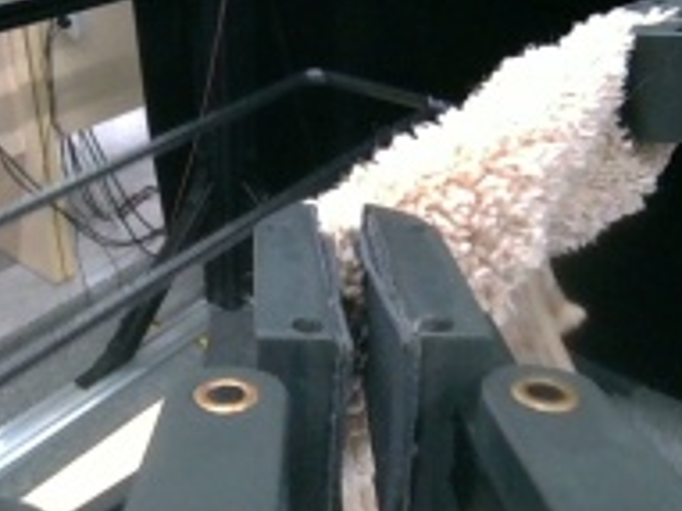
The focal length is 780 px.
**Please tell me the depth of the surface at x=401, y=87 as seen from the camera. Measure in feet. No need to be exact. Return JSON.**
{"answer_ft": 4}

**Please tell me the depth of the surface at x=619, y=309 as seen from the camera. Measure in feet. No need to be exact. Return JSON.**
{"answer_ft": 4}

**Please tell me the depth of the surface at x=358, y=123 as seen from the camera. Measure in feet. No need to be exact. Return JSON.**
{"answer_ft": 5}

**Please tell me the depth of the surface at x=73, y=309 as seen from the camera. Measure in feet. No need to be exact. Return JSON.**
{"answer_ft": 5}

